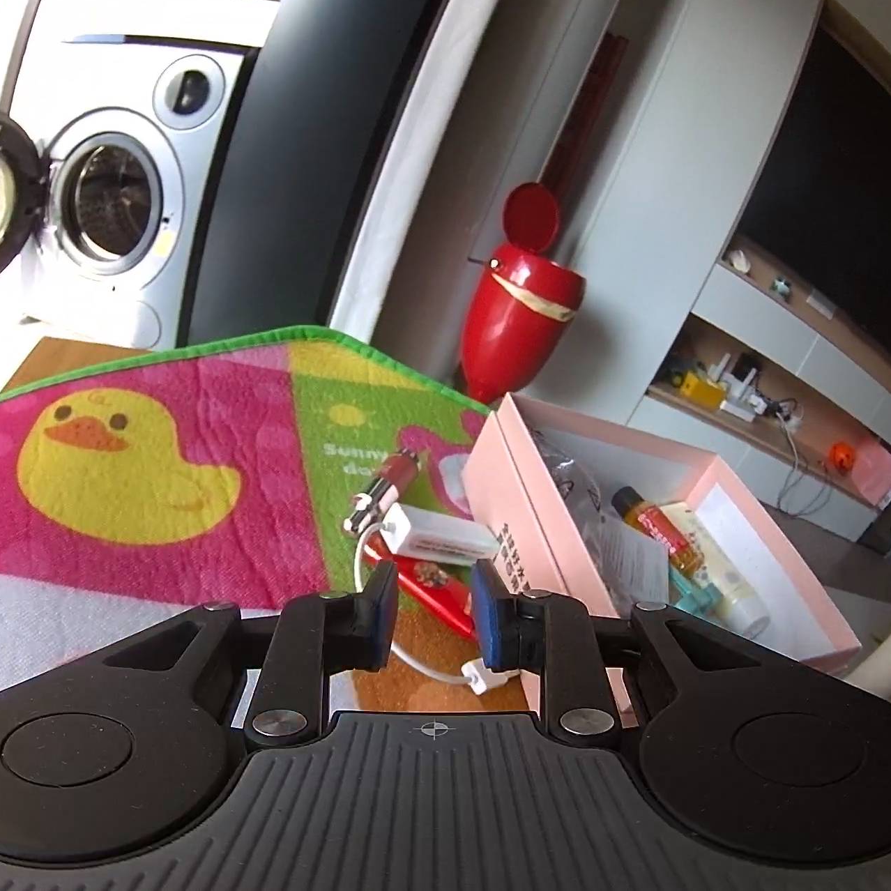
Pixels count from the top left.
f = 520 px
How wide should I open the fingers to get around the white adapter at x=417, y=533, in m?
The white adapter at x=417, y=533: about 0.025 m.

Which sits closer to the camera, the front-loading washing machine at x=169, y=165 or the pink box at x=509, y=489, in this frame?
The pink box is in front.

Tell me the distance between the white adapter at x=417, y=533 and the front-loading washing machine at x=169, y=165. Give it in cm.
approx 115.9 cm

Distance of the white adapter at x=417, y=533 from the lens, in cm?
The white adapter at x=417, y=533 sits about 23.9 cm away.

